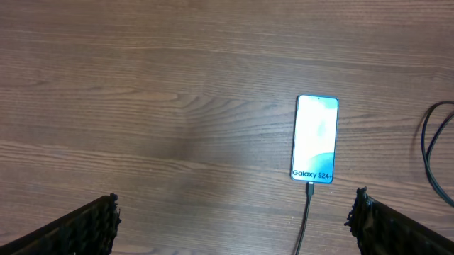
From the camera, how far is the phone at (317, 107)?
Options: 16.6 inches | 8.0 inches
16.6 inches
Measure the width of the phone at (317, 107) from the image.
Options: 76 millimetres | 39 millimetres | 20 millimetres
76 millimetres
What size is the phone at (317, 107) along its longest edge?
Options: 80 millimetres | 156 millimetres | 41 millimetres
156 millimetres
